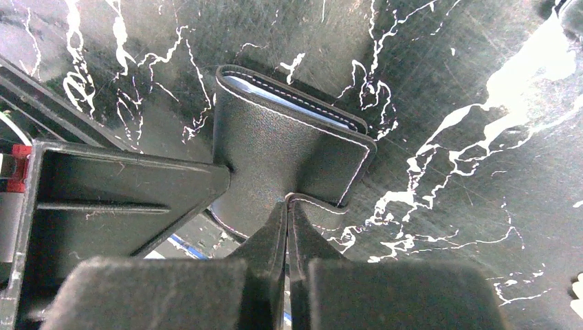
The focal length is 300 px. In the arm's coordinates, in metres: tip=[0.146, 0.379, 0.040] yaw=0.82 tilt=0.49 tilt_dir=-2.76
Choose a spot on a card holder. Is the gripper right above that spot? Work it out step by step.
Card holder: at (300, 150)
Where the gripper would land: (294, 196)
Error right in the image ≈ 0.002 m
Error up in the image ≈ 0.030 m
Image right, in the arm's axes = (cos(yaw), sin(yaw)) = (cos(0.82), sin(0.82)) = (0.682, 0.731)
Image up, in the arm's axes = (-sin(yaw), cos(yaw)) = (-0.731, 0.682)
Move = error right × image right + error up × image up = 0.002 × (0.682, 0.731) + 0.030 × (-0.731, 0.682) = (-0.021, 0.022) m
New position = tip + move = (0.146, 0.379) + (-0.021, 0.022) = (0.125, 0.401) m
Distance to move = √((-0.021)² + 0.022²) = 0.030 m
Lined up (within 0.02 m)? 0.030 ≥ 0.02, so no
